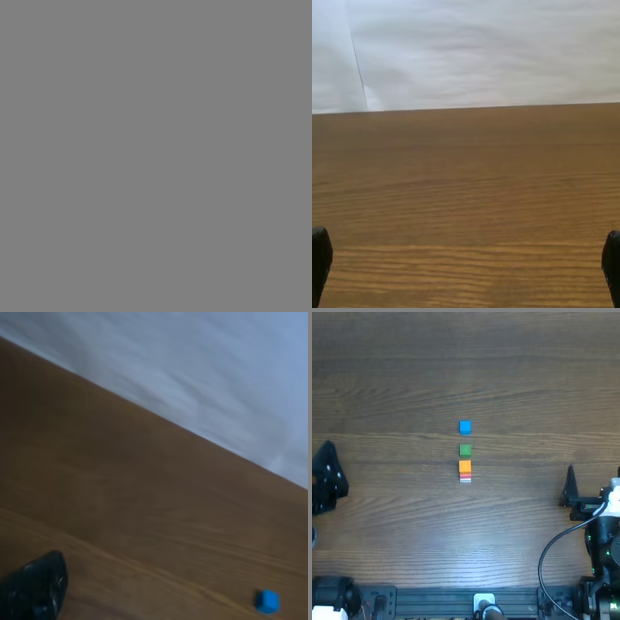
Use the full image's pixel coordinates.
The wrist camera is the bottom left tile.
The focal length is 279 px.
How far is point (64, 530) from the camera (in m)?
0.405
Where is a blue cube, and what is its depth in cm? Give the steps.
Position in the image: (267, 601)
Edge pixels: (254, 602), (280, 602)
Size in the image = 280 − 254 = 26 px
True size ≈ 4.1 cm
Distance = focal length × true size / size in the image = 279 × 4.1 / 26 = 44.0 cm
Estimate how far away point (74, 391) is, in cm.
62.2
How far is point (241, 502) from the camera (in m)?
0.619
